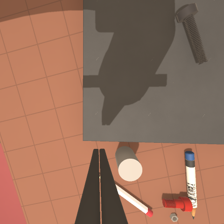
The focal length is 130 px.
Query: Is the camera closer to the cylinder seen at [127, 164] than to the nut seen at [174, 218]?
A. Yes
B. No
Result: A.
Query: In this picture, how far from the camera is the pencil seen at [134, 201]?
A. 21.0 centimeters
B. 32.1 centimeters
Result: A.
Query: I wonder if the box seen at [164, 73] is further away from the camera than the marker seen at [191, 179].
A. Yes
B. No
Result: B.
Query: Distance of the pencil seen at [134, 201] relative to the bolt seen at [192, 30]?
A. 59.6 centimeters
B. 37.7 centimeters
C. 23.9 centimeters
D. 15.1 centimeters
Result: C.
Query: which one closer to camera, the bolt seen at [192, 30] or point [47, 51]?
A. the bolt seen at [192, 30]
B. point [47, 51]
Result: A.
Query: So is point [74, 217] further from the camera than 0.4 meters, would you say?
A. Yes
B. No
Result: B.
